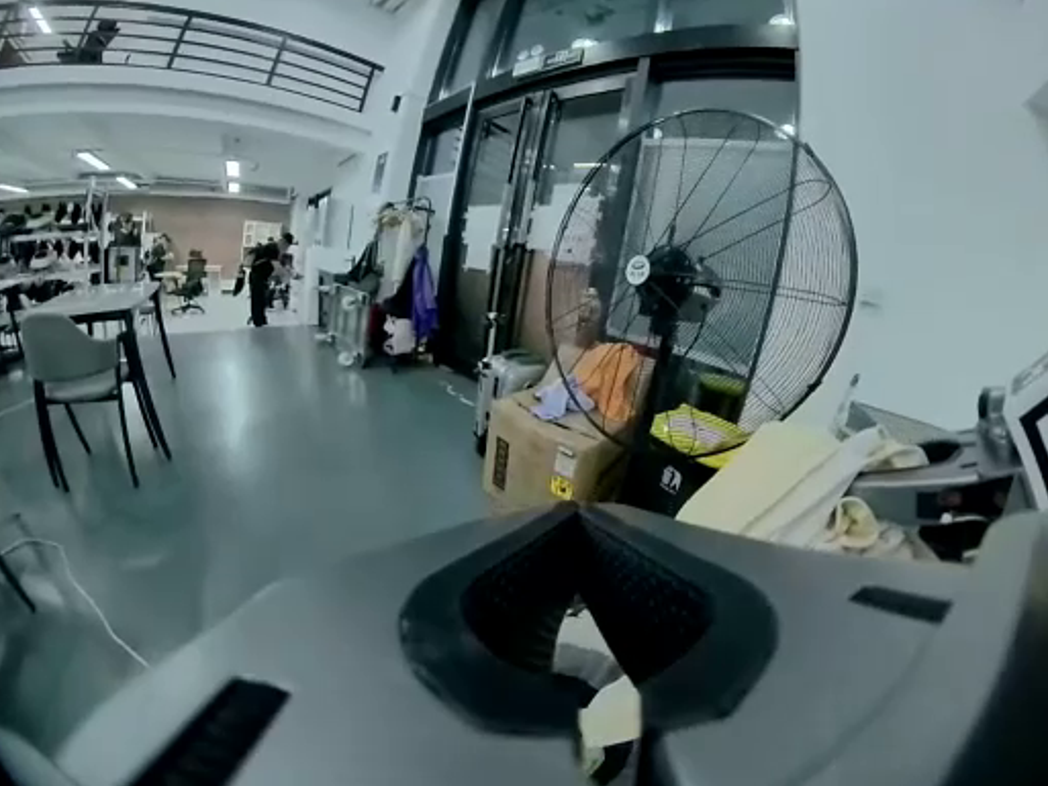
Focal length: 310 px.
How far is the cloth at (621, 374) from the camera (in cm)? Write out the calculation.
Real span ≈ 28.7 cm
Edge pixels: (593, 397), (641, 359)
Apparent span = √((641 - 593)² + (397 - 359)²) = 61 px
Depth = focal length · real span / apparent span = 310 · 28.7 / 61 = 145.9 cm
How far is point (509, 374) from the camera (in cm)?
147.4
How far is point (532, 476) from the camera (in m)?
1.150
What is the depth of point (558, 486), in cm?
108.3
